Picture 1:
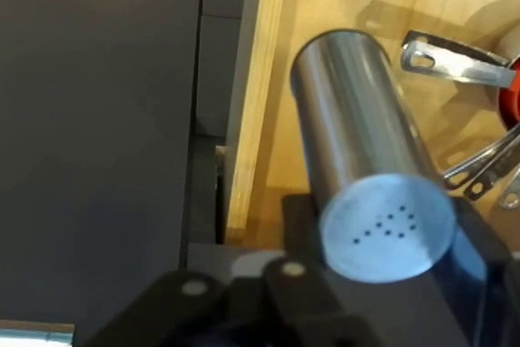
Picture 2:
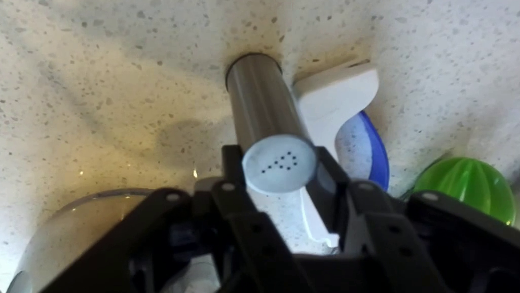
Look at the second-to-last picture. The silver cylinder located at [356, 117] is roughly 1 in across.
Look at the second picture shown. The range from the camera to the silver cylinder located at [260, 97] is 7 in.
